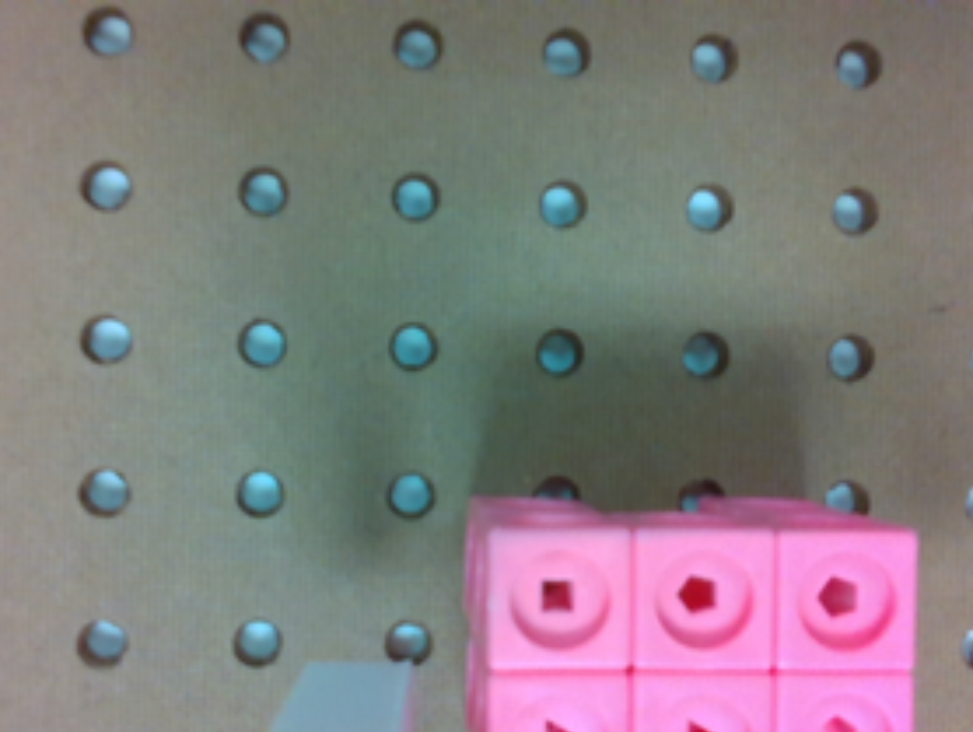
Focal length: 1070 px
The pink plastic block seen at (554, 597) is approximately 19 mm in width.
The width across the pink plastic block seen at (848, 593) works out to 19 mm.
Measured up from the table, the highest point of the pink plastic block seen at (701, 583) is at 41 mm.
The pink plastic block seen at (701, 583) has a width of 19 mm.
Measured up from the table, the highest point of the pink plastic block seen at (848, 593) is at 42 mm.
